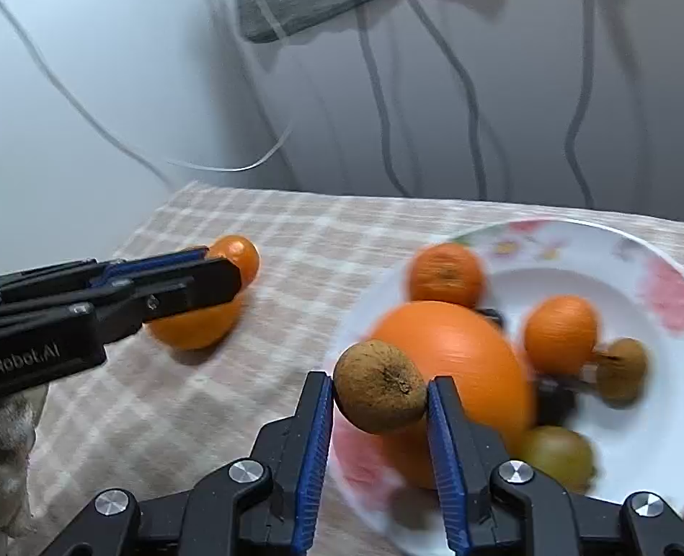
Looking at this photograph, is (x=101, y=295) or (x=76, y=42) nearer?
(x=101, y=295)

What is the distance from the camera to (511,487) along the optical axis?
0.235 feet

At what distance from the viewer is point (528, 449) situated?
0.139 metres

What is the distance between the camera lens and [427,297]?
198 mm

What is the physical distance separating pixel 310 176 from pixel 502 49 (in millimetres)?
360

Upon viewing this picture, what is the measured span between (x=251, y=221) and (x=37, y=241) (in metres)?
0.246

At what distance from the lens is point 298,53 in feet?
1.663

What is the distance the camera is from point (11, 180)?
357 millimetres

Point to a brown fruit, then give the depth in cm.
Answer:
(380, 386), 11.2 cm

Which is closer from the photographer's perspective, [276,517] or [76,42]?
[276,517]

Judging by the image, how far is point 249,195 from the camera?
438 millimetres

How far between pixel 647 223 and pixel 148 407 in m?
0.348

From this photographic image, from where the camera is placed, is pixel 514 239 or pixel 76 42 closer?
pixel 514 239

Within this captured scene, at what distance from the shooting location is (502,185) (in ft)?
1.617

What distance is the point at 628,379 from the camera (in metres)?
0.150

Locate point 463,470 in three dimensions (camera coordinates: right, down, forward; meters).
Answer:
(0.023, 0.037, 0.078)

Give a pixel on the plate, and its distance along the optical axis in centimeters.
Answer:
(669, 281), 16.3 centimeters

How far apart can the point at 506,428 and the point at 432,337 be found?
0.040m

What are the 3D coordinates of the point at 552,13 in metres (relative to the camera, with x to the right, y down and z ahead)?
(0.187, -0.242, 0.318)
